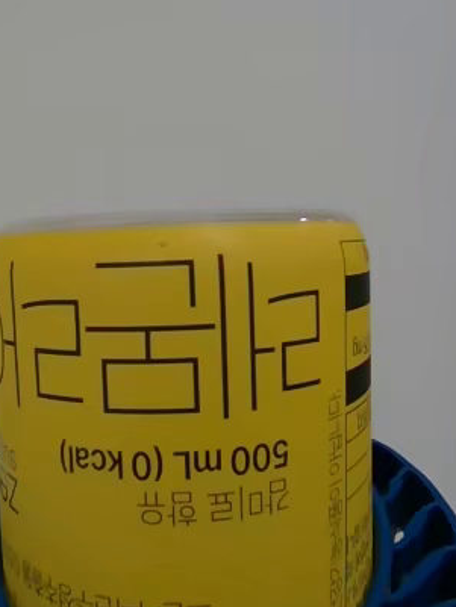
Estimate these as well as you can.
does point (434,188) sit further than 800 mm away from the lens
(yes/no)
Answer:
no
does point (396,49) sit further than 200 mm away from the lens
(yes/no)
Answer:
yes
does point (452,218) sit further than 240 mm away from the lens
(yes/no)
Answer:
yes
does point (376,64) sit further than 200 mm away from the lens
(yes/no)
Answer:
yes
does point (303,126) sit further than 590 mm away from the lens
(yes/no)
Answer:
no
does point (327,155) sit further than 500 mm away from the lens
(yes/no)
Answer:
no
